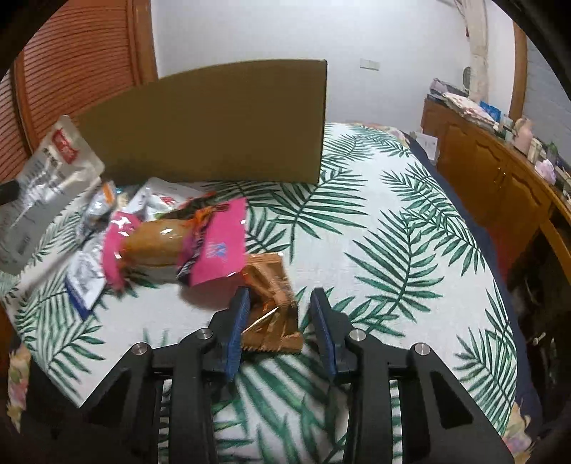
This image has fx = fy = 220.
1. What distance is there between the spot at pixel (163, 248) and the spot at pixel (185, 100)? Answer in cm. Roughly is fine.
Around 14 centimeters, point to point.
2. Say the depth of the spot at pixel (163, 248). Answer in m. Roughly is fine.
Estimated at 0.12 meters.
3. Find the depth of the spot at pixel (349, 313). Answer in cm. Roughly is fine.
Approximately 12 centimeters.
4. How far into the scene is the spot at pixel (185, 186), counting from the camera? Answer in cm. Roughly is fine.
Close to 23 centimeters.
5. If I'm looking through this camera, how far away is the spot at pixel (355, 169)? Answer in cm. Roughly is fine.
Estimated at 24 centimeters.
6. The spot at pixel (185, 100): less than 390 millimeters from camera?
Yes
